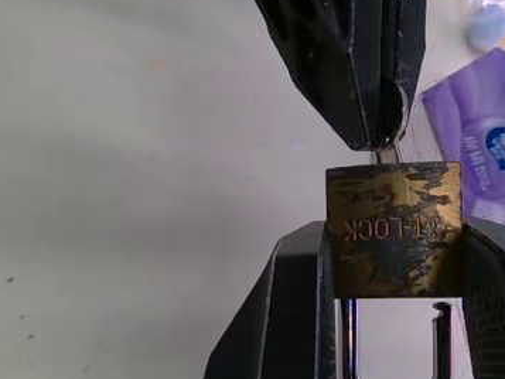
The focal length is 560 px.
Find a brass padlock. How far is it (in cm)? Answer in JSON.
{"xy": [395, 217], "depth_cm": 9.5}
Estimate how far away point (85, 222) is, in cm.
17.4
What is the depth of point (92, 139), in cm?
18.7
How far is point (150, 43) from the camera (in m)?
0.222
